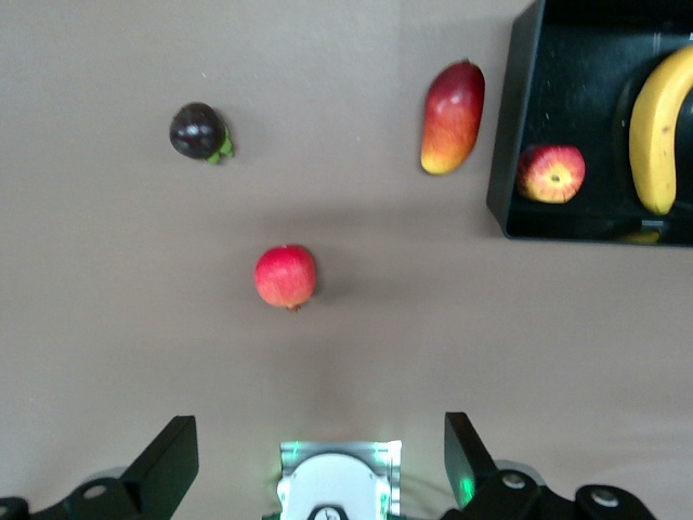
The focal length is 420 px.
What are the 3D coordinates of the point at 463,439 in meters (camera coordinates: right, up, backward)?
(0.035, -0.053, -0.127)

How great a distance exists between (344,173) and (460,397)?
1.239 ft

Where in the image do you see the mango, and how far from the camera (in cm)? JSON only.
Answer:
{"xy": [453, 117], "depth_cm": 44.3}

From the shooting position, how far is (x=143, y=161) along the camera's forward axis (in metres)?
0.52

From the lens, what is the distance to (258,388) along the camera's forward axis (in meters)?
0.64

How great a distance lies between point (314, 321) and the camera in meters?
0.59

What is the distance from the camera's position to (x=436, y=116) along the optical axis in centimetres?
44.8

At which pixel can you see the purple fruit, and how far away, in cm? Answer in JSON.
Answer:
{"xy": [198, 131], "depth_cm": 45.3}

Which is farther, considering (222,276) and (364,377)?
(364,377)

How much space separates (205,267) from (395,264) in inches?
10.14

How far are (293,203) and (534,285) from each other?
1.120 feet

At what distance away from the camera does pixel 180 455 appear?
5.35 inches

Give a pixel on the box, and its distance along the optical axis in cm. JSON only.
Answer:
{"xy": [509, 164], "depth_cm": 43.3}

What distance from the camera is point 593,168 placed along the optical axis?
513mm

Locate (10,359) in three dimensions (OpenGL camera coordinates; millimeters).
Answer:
(-513, -143, -629)

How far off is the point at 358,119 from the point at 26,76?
39.1 centimetres

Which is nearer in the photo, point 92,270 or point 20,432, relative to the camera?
point 92,270

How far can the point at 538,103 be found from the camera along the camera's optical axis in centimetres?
48.7

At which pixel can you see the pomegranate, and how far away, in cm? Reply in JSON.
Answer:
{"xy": [286, 274], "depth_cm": 50.2}

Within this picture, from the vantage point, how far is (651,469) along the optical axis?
2.237 ft

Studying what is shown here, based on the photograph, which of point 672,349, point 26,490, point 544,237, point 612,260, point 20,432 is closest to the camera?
point 544,237
